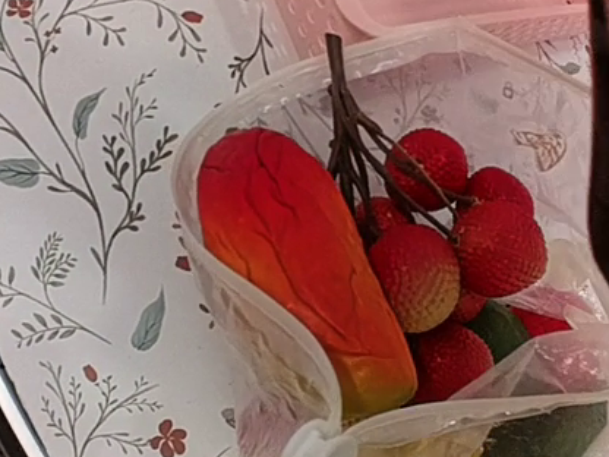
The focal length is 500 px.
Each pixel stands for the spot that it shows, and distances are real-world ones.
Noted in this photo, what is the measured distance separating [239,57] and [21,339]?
180 mm

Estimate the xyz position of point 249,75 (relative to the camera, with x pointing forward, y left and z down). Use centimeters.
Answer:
(25.6, 2.9, -8.1)

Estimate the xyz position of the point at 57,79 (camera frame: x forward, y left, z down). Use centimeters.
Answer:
(22.2, 12.3, -7.5)

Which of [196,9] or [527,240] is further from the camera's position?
[196,9]

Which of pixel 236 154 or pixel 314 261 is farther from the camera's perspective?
pixel 236 154

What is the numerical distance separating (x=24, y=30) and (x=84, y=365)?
6.83 inches

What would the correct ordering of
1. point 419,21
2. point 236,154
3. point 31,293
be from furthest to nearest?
point 419,21, point 31,293, point 236,154

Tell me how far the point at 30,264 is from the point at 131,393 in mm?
77

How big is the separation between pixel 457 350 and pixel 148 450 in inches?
5.90

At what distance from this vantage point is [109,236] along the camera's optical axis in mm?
222

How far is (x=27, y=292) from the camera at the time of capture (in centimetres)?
20.5

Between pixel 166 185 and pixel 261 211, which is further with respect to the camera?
pixel 166 185

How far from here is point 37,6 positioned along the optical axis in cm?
22.2

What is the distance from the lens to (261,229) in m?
0.14

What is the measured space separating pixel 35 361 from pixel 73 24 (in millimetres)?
171

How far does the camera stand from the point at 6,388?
19.7cm

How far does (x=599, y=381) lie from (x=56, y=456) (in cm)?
22.3

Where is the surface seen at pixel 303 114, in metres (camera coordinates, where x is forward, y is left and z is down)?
(0.249, 0.000, -0.057)

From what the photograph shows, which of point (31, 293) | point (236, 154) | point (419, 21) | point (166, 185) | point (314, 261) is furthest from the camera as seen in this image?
point (419, 21)

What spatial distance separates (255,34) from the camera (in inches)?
10.22

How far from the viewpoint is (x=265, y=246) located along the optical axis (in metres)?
0.14

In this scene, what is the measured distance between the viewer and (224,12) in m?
0.26

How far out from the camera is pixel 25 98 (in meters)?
0.22
